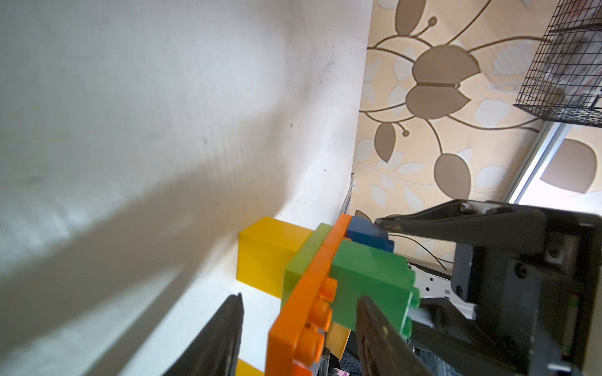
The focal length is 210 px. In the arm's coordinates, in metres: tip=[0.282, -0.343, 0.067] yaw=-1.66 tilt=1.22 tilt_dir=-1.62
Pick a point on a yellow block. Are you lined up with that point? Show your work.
Yellow block: at (263, 251)
Spot straight below the gripper: (212, 275)
Offset right in the picture ≈ 0.022 m
Offset up in the picture ≈ 0.003 m
Picture right, in the arm's axes = (cos(yaw), sin(yaw)) = (cos(-1.66), sin(-1.66)) = (-0.089, -0.996)
Picture up, in the arm's axes = (-sin(yaw), cos(yaw)) = (0.996, -0.089)
Move = offset right · picture right + offset up · picture up = 0.022 · (-0.089, -0.996) + 0.003 · (0.996, -0.089) = (0.001, -0.022) m
Goal = tip + move = (0.282, -0.343) + (0.001, -0.022) = (0.283, -0.365) m
Distance to move = √(0.001² + (-0.022)²) = 0.022 m
Lined up (within 0.02 m)? 0.022 ≥ 0.02, so no
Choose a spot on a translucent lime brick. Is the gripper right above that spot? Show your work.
Translucent lime brick: at (306, 257)
Spot straight below the gripper: (212, 275)
Offset right in the picture ≈ 0.020 m
Offset up in the picture ≈ 0.008 m
Picture right, in the arm's axes = (cos(yaw), sin(yaw)) = (cos(-1.66), sin(-1.66)) = (-0.089, -0.996)
Picture up, in the arm's axes = (-sin(yaw), cos(yaw)) = (0.996, -0.089)
Move = offset right · picture right + offset up · picture up = 0.020 · (-0.089, -0.996) + 0.008 · (0.996, -0.089) = (0.006, -0.021) m
Goal = tip + move = (0.282, -0.343) + (0.006, -0.021) = (0.288, -0.364) m
Distance to move = √(0.006² + (-0.021)²) = 0.022 m
Lined up (within 0.02 m)? 0.022 ≥ 0.02, so no
